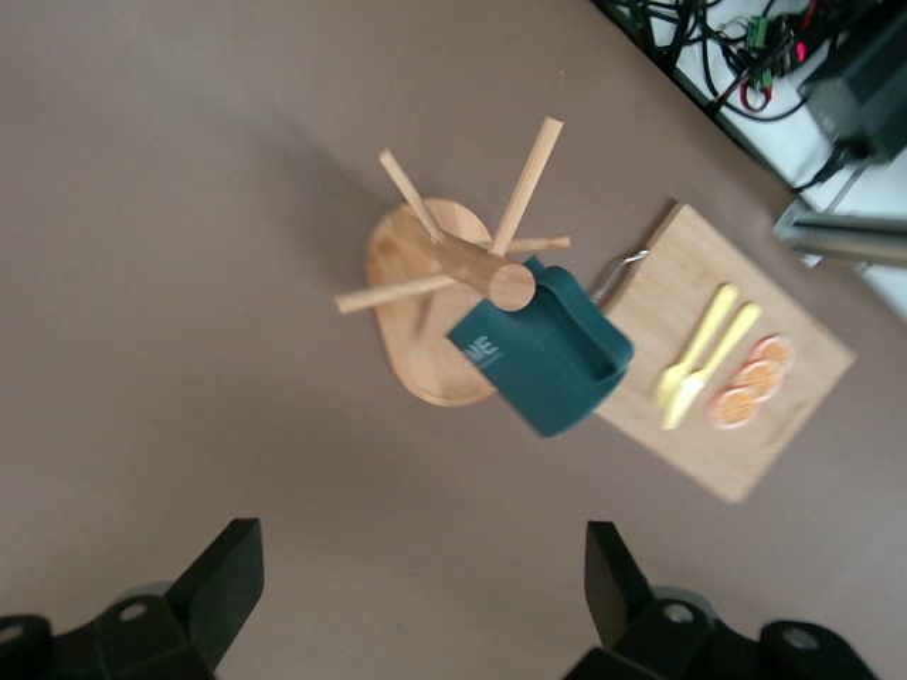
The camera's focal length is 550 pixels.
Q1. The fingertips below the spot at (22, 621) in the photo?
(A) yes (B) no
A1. B

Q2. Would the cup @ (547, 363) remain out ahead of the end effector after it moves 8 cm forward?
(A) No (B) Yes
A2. B

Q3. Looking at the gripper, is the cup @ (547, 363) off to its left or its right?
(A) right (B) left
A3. A

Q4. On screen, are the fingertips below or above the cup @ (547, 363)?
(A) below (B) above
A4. A

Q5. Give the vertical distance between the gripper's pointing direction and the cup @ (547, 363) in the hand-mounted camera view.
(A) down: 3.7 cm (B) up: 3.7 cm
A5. B

